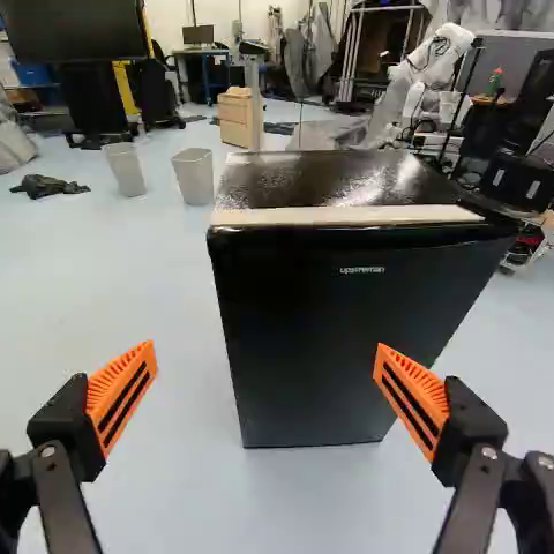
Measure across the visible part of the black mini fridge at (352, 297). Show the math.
Actual size ≈ 45.9 cm
Edge pixels: (218, 300), (477, 295)
Size in pixels = √((477 - 218)² + (300 - 295)²) = 259 px
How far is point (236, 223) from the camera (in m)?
0.421
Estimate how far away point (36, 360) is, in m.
1.157
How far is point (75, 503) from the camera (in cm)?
8.5
